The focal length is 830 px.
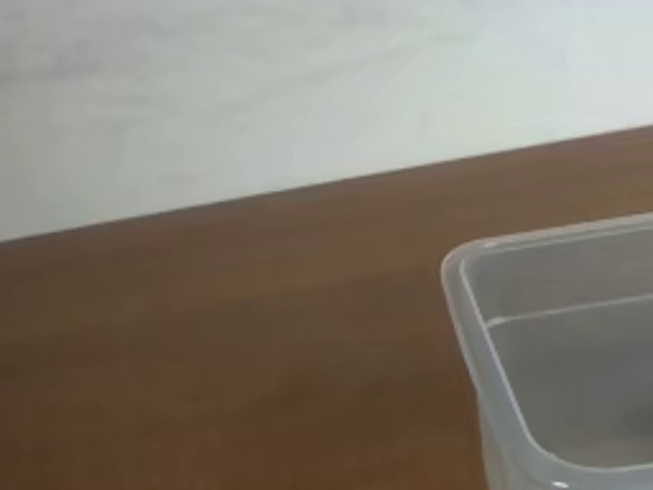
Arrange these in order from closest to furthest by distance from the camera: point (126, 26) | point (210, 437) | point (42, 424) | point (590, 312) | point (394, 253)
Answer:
1. point (590, 312)
2. point (210, 437)
3. point (42, 424)
4. point (394, 253)
5. point (126, 26)

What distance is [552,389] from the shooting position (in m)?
0.34

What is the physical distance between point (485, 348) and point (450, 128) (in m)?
0.39

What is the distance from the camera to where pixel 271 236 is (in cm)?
56.6

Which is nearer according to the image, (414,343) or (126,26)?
(414,343)

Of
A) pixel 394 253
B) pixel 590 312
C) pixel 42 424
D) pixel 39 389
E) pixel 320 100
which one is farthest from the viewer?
pixel 320 100

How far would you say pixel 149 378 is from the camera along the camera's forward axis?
0.44m

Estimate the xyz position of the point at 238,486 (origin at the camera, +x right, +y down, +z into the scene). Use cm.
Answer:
(-3.8, 10.5, 35.5)

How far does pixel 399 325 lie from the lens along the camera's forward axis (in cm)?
44.9

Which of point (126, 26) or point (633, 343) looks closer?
point (633, 343)

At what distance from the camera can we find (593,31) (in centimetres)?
61.1

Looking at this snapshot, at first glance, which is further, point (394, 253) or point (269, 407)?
point (394, 253)

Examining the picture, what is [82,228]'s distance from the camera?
2.043ft

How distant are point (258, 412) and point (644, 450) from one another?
0.17 metres

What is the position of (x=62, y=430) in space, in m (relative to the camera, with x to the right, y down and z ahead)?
(-0.131, 0.092, 0.408)

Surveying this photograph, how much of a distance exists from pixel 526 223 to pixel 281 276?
0.16 meters

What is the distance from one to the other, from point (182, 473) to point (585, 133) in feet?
1.40

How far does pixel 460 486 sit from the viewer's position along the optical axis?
337 mm

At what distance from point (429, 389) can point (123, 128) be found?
1.053 feet

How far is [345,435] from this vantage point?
1.230 ft

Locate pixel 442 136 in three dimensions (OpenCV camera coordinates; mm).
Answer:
(88, -81, 632)

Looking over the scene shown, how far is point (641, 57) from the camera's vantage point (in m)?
0.62

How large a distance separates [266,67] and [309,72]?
31 mm
